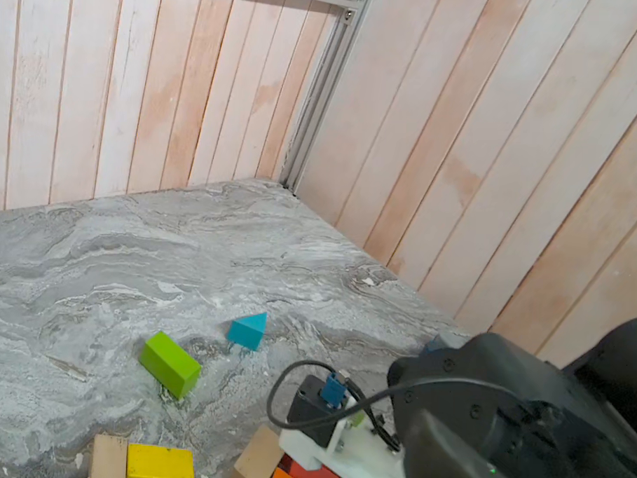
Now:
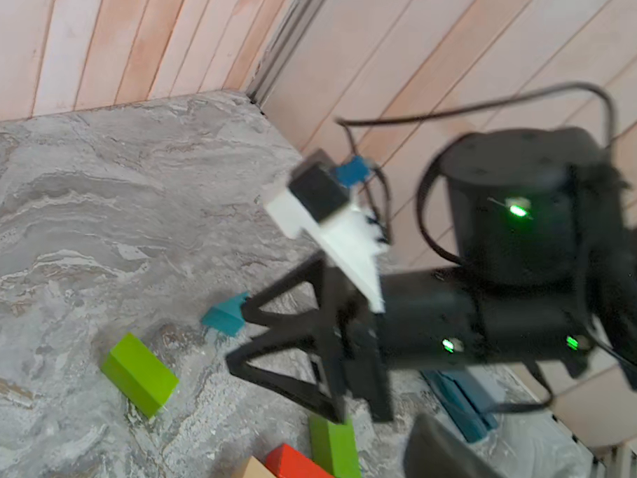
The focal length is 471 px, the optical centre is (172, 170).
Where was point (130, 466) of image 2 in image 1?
[161, 429]
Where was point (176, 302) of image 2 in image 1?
[205, 323]
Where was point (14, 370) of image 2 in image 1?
[73, 357]
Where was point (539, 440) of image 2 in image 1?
hidden
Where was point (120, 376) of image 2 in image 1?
[156, 368]
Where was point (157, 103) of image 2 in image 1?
[195, 187]
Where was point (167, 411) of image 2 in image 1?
[194, 396]
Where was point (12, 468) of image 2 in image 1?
[70, 418]
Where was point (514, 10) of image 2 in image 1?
[485, 74]
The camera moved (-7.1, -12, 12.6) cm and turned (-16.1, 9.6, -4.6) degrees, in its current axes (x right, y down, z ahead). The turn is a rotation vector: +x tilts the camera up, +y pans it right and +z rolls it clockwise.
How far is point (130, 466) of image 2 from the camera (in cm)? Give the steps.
In image 1: (161, 429)
Lens distortion: small, but non-square pixels can throw off triangulation
Estimated depth: about 36.8 cm
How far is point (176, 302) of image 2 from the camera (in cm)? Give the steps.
In image 1: (205, 323)
Lens distortion: small, but non-square pixels can throw off triangulation
Estimated depth: about 48.8 cm
